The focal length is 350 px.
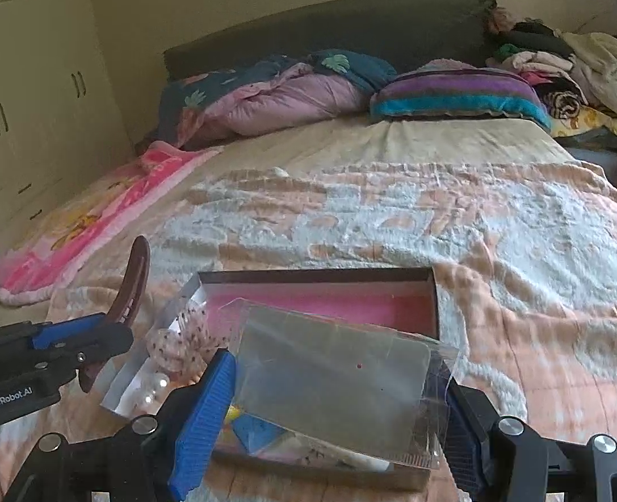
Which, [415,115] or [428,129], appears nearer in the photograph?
[428,129]

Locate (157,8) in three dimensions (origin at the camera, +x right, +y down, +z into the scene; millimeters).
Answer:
(-1163, -1838, 1986)

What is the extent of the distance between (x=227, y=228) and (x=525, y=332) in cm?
50.8

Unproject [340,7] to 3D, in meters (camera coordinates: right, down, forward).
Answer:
(0.168, -1.441, 1.691)

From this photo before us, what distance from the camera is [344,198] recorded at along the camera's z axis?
63.6 cm

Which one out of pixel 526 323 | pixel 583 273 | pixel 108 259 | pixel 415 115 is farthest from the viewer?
pixel 415 115

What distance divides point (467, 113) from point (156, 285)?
1.039 m

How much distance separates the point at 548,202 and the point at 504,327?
320 millimetres

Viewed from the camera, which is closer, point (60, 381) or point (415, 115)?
point (60, 381)

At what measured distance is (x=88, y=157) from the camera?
2.279 metres

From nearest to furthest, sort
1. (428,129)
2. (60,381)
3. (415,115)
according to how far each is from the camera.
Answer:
(60,381), (428,129), (415,115)

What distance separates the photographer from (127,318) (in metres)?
0.195

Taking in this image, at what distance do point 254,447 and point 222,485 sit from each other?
5.0 centimetres

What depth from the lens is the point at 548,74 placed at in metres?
1.095

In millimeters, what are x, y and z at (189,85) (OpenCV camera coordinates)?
(-523, -723, 1340)

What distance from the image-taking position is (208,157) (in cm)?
121.5

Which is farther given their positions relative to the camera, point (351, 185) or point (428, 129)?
point (428, 129)

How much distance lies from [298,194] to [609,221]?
22.67 inches

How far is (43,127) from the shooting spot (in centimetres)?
184.7

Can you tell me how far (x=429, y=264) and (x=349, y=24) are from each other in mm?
1850

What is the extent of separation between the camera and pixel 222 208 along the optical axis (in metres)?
0.711

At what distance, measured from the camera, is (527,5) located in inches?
52.58

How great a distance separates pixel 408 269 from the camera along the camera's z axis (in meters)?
0.363
